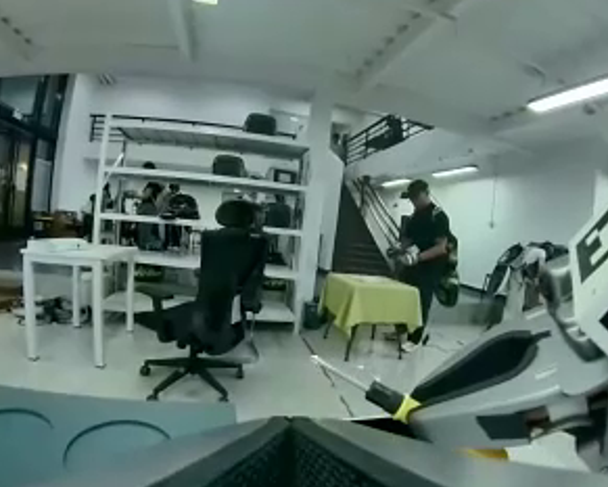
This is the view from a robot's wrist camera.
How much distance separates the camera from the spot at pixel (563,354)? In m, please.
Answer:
0.13 m
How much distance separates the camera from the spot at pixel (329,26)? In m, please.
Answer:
2.57 m
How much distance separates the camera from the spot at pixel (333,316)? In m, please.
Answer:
2.83 m
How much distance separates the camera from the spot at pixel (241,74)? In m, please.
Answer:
3.26 m
